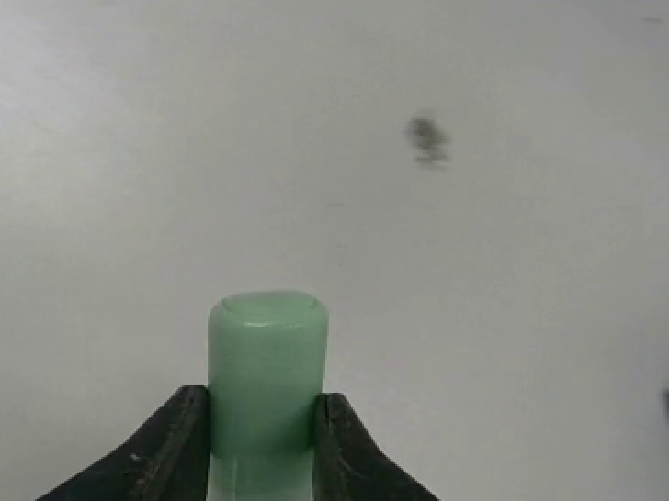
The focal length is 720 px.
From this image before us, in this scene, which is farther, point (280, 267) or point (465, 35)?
point (465, 35)

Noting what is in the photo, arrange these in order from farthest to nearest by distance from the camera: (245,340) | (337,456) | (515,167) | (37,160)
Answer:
1. (515,167)
2. (37,160)
3. (245,340)
4. (337,456)

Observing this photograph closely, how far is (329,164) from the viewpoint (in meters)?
0.28

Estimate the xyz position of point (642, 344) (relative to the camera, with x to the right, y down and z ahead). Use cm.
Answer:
(14.5, 4.5, 34.4)

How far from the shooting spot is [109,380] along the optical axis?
0.798 ft

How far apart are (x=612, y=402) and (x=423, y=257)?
122mm

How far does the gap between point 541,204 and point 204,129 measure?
0.495ft

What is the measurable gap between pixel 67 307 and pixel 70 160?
0.05 meters

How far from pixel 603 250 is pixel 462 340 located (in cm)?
8.4

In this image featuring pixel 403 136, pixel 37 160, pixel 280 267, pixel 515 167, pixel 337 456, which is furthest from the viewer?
pixel 515 167

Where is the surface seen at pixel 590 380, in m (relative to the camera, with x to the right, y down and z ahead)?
(0.117, 0.060, 0.331)

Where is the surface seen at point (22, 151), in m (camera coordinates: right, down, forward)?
(-0.103, -0.033, 0.235)

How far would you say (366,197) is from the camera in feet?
0.94

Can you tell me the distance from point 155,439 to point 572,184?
0.27 m

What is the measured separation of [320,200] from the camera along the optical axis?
0.28m

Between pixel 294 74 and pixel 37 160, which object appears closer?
pixel 37 160

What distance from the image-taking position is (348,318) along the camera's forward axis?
0.28 meters

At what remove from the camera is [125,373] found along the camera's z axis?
246 mm

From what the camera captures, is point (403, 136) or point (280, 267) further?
point (403, 136)

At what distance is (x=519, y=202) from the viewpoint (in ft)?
1.04

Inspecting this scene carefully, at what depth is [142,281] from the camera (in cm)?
24.9

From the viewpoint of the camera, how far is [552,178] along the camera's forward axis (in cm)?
32.4

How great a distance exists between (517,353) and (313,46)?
0.15 metres
